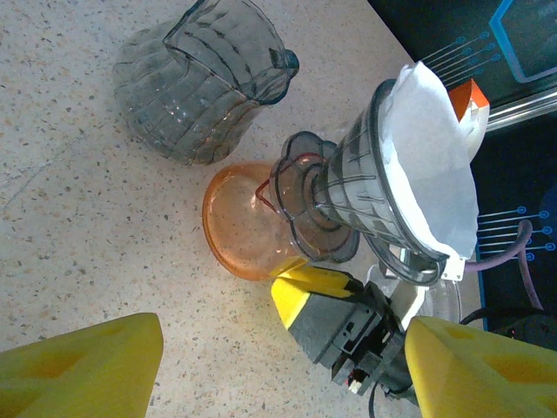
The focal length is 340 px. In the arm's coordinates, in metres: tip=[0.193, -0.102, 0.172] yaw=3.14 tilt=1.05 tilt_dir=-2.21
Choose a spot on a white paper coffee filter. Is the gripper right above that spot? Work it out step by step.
White paper coffee filter: pixel (435, 149)
Spot straight below the gripper: (88, 319)
Gap right in the image: about 0.126 m
Gap up in the image: about 0.100 m
Image right, in the arm's axes = (cos(yaw), sin(yaw)) = (cos(3.14), sin(3.14)) = (-1.000, 0.002)
Image up, in the arm's axes = (-sin(yaw), cos(yaw)) = (-0.002, -1.000)
Move = gap right * image right + gap up * image up = 0.126 * (-1.000, 0.002) + 0.100 * (-0.002, -1.000) = (-0.126, -0.100) m
Target = tip + move = (0.193, -0.102) + (-0.126, -0.100) = (0.067, -0.202) m
Distance to move = sqrt((-0.126)^2 + (-0.100)^2) = 0.161 m
Lined up (within 0.02 m)? 0.161 >= 0.02, so no
